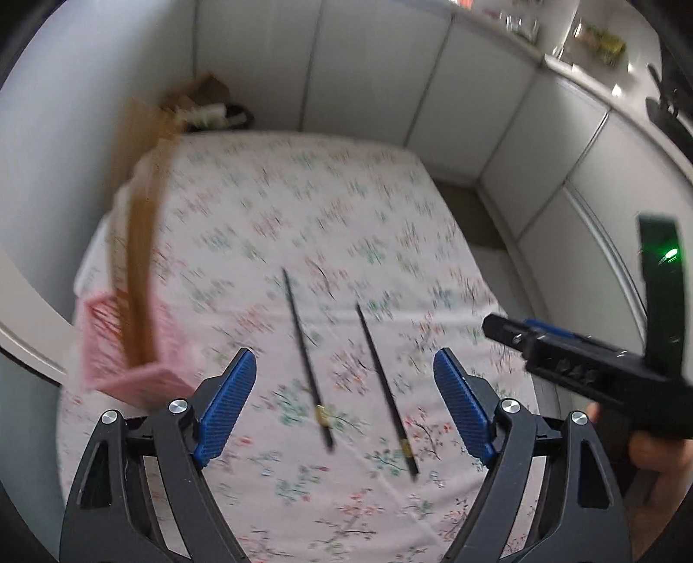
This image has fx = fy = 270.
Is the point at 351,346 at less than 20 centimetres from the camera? No
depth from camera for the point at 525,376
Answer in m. 0.285
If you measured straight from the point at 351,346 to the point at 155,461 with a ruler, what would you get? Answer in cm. 23.8
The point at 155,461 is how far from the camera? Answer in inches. 6.2
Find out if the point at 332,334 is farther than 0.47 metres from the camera No
